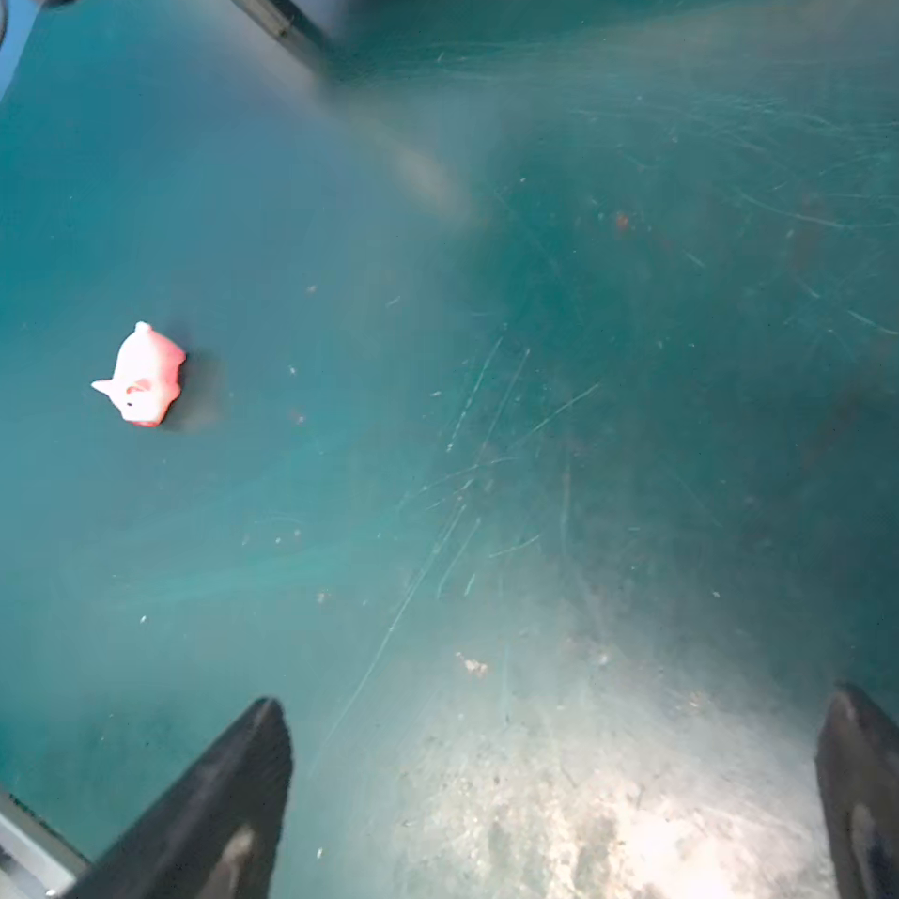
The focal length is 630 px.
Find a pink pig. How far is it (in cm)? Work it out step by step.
Position in the image: (147, 375)
Opposite edges: (121, 410), (171, 341)
Span in the image = sqrt((171 - 121)^2 + (410 - 341)^2) = 85 px
True span ≈ 4.3 cm
Distance from the camera = focal length * true span / span in the image = 630 * 4.3 / 85 = 31.9 cm
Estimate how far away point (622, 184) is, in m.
0.252
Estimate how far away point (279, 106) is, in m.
0.383
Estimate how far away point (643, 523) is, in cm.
21.1
